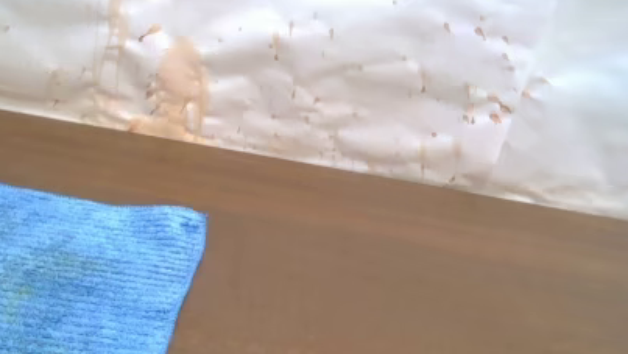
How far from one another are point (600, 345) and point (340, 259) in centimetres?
22.2

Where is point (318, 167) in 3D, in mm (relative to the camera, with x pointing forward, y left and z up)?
(629, -4, 11)

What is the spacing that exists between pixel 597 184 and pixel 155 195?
541 mm

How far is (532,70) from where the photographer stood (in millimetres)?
610

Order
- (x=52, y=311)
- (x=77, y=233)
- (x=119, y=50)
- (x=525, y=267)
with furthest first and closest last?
(x=119, y=50), (x=525, y=267), (x=77, y=233), (x=52, y=311)

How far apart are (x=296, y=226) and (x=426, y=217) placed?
160 mm

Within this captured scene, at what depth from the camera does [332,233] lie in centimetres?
49.5

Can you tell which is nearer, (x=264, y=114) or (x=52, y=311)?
(x=52, y=311)

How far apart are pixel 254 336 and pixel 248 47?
35.4 cm

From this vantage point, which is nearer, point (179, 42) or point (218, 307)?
point (218, 307)

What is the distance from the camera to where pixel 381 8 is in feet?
1.892

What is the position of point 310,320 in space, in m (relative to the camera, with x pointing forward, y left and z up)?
(0.374, 0.003, -0.108)

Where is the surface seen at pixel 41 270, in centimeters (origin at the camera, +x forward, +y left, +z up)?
(34.8, 20.1, -6.8)

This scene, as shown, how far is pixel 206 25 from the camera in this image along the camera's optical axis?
57.2 cm

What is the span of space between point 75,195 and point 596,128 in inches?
23.26

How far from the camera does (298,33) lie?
0.581m

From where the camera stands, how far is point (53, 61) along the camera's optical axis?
577 mm

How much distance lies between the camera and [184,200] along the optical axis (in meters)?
0.488

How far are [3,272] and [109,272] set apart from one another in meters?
0.074

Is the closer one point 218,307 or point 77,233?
point 218,307

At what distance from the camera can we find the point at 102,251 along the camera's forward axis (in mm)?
383

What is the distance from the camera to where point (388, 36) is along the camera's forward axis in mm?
588

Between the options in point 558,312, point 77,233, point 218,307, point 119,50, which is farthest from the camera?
point 119,50
